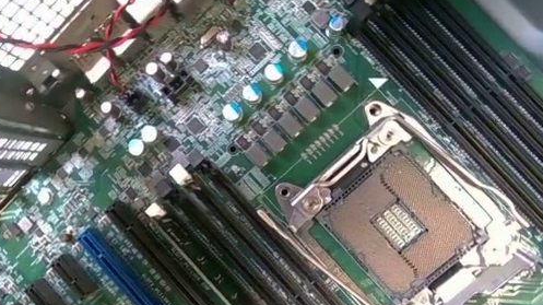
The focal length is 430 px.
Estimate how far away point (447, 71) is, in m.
0.19
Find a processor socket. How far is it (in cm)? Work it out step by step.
Pixel: (405, 223)
Edges: (342, 155), (471, 297)
Span in pixels = sqrt((471 - 342)^2 + (297 - 155)^2) = 192 px
Physical span: about 8.5 cm
Distance = focal length * physical span / span in pixels = 430 * 8.5 / 192 = 19.0 cm
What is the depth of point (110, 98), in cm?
21.8
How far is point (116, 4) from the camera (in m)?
0.19
